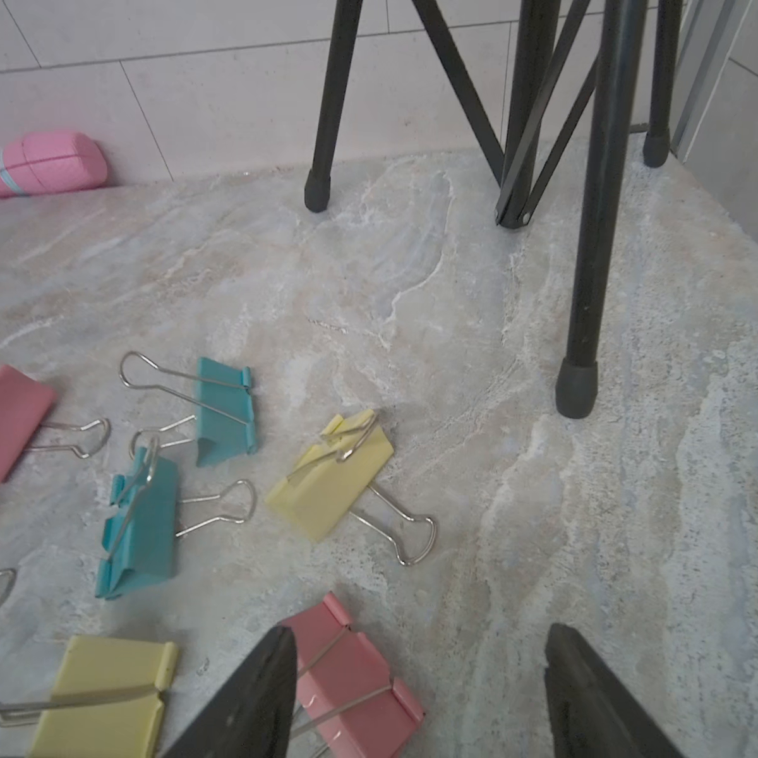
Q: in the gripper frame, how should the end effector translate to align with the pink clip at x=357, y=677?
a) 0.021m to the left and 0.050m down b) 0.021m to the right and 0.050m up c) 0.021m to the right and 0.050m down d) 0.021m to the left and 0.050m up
a
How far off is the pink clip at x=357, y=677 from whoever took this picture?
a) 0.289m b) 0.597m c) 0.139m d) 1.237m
c
